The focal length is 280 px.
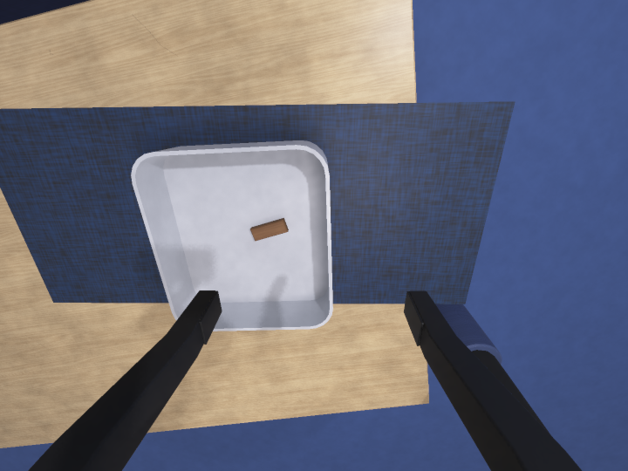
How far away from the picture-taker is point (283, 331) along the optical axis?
0.475m

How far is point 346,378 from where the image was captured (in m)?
0.516

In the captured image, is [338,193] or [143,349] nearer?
[338,193]

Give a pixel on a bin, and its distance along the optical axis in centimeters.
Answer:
[220,240], 40.6 centimeters

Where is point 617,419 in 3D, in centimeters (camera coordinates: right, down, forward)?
(162.1, 98.4, 147.9)

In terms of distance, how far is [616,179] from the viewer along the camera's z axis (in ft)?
3.232

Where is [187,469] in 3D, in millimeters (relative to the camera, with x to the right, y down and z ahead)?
(-800, 1476, 1748)

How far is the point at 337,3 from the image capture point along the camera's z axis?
29.7 centimetres

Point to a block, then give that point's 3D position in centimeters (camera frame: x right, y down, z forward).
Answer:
(269, 229), at (-6.3, -0.8, 38.7)

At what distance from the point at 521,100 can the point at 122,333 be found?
124.2cm

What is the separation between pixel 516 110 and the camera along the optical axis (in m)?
0.906

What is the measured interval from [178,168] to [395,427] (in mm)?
1770

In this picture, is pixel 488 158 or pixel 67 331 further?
pixel 67 331

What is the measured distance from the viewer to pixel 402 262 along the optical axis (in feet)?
1.368

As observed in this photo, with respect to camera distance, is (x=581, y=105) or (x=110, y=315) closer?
(x=110, y=315)

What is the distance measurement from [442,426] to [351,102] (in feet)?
5.996

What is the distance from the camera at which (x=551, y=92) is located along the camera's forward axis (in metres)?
0.884

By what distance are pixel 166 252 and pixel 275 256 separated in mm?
146

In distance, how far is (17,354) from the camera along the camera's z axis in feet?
1.674
